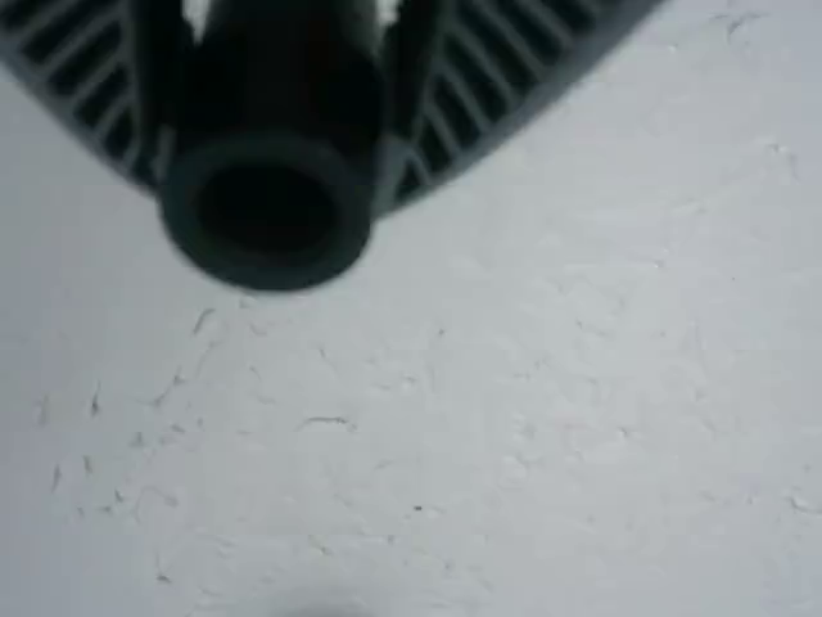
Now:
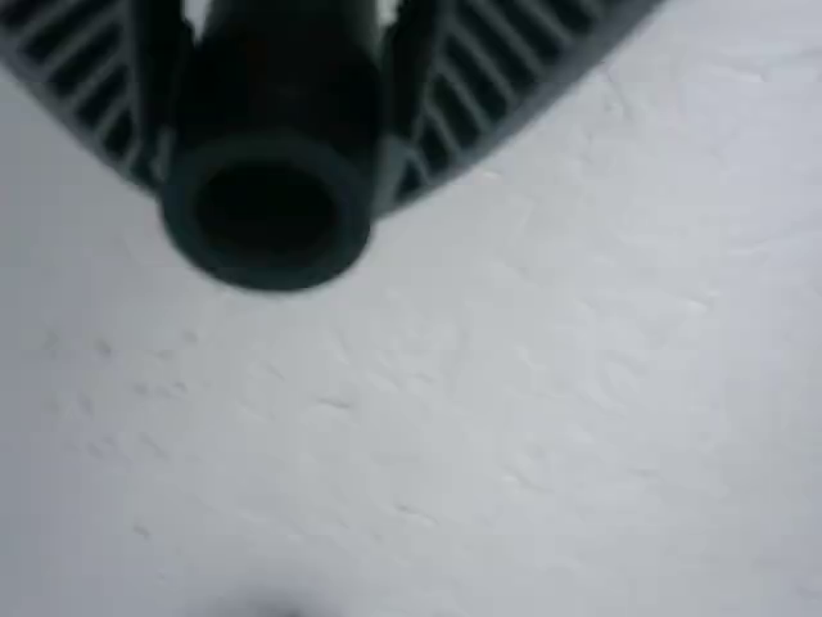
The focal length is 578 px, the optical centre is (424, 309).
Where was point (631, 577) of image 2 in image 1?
[669, 524]
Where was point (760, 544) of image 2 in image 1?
[795, 471]
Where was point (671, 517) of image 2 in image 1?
[700, 459]
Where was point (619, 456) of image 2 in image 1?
[640, 408]
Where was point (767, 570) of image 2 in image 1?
[806, 496]
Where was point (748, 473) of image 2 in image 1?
[772, 404]
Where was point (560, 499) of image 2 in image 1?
[588, 459]
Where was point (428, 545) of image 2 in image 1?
[467, 523]
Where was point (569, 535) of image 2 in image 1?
[602, 492]
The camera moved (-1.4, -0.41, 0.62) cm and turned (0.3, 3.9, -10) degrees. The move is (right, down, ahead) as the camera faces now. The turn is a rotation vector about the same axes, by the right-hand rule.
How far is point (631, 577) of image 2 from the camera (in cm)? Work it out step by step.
Same point in image 1: (669, 524)
Lens distortion: small
Corrected for the turn = (669, 524) rotated by (-0.3, -3.9, 10) degrees = (585, 557)
Parallax in x = 585 - 631 = -46 px
Pixels from centre = 585 - 424 = 161 px
Depth = (focal length * move right - pixels from centre * move ahead) / parallax = (578 * (-1.4) - 161 * 0.62) / (-46) = (-809.2 - 99.82) / (-46) = -909.02 / (-46) = 19.8 cm
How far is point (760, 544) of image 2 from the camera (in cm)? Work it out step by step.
Same point in image 1: (795, 471)
Lens distortion: small
Corrected for the turn = (795, 471) rotated by (-0.3, -3.9, 10) degrees = (710, 524)
Parallax in x = 710 - 760 = -50 px
Pixels from centre = 710 - 424 = 286 px
Depth = (focal length * move right - pixels from centre * move ahead) / parallax = (578 * (-1.4) - 286 * 0.62) / (-50) = (-809.2 - 177.32) / (-50) = -986.52 / (-50) = 19.7 cm
